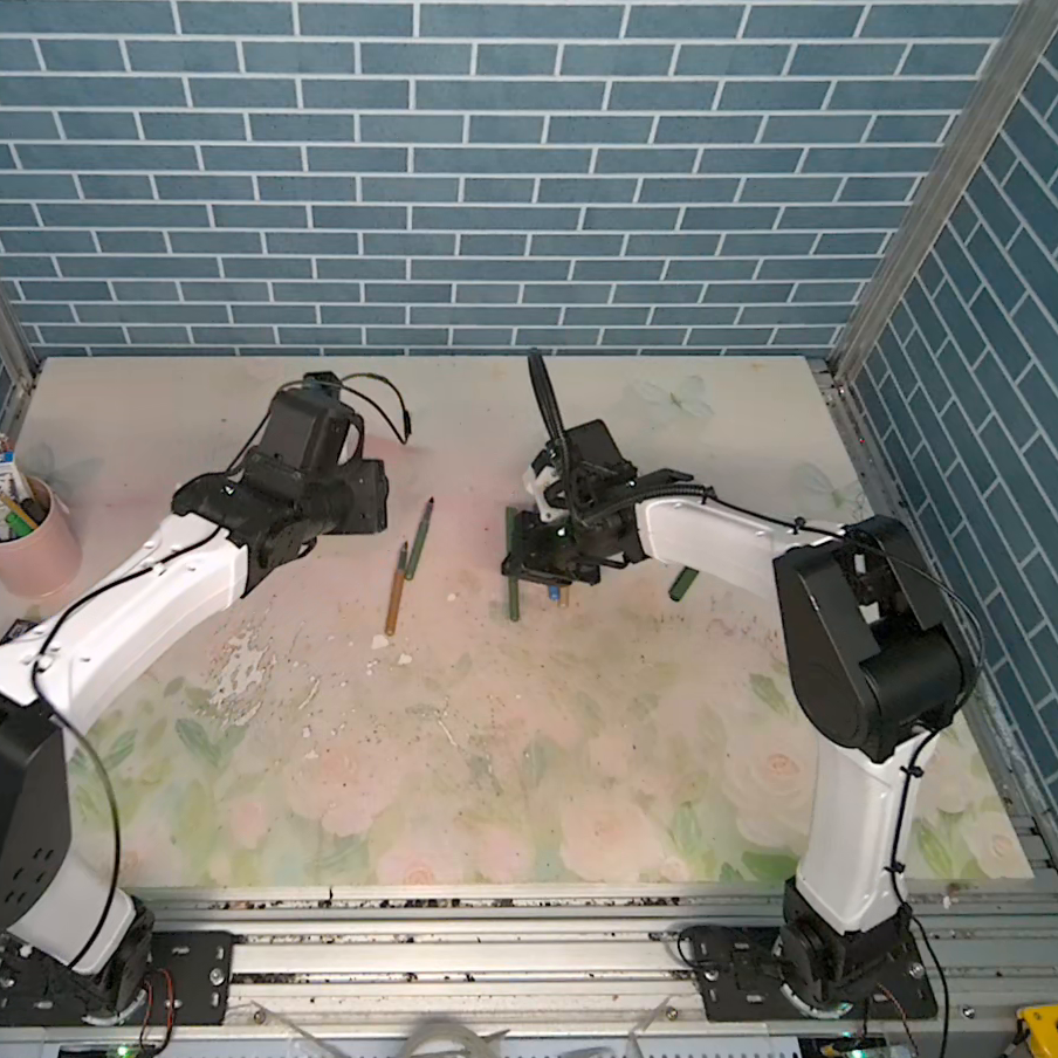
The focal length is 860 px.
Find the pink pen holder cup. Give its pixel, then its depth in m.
(40, 562), 0.951 m
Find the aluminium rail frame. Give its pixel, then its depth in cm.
(357, 1007), 74.4 cm
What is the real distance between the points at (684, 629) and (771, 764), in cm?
16.5
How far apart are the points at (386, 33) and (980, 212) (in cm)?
71.2
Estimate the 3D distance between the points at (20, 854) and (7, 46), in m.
0.824
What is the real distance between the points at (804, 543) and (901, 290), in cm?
75.3
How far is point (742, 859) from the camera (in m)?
0.823
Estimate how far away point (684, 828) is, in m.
0.837
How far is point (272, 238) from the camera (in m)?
1.105
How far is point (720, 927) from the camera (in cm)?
75.4
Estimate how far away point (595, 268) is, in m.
1.138
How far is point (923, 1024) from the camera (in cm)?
72.8
